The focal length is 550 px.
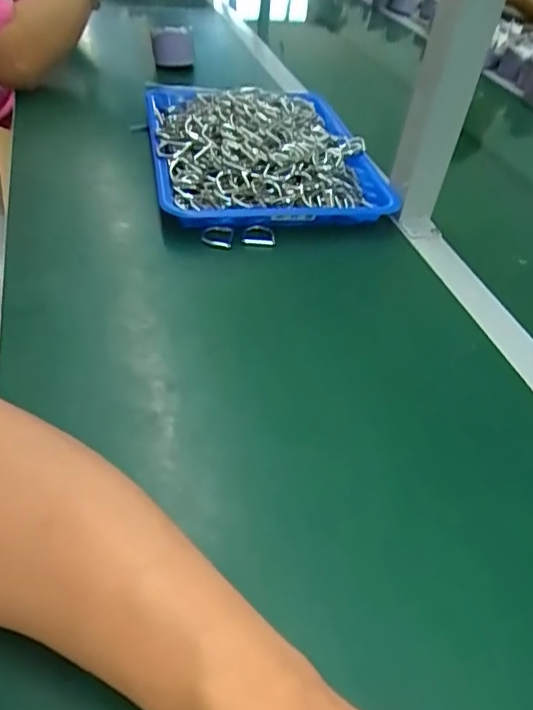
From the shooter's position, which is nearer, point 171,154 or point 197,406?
point 197,406

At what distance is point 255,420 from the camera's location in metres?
0.385

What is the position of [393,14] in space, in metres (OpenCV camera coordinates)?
(0.310, -0.833, 1.343)

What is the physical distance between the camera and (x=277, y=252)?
53.5 centimetres

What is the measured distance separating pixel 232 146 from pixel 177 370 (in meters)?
0.288

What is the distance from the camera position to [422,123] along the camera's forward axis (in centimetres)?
53.6

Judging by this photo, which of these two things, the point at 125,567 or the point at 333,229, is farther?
the point at 333,229

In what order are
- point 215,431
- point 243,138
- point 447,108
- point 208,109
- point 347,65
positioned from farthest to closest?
point 347,65, point 208,109, point 243,138, point 447,108, point 215,431

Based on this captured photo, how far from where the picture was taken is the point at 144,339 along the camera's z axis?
0.433m

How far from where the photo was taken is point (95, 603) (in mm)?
229

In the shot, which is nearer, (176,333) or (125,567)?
(125,567)

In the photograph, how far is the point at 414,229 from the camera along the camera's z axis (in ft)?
1.907

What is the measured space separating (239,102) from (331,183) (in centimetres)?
14.1

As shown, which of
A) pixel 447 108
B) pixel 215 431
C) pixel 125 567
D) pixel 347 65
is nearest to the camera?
pixel 125 567

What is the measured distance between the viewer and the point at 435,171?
56.0 cm

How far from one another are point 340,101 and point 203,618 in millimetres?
1058

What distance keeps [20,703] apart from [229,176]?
0.473 metres

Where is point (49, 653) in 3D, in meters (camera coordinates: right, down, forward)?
(-0.097, 0.134, 0.246)

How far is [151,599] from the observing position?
0.218 meters

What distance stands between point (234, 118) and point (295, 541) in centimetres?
45.7

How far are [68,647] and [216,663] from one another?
0.078 meters

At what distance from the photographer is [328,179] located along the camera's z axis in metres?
0.587

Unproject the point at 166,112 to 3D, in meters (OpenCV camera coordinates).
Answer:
(-0.128, -0.310, 0.704)
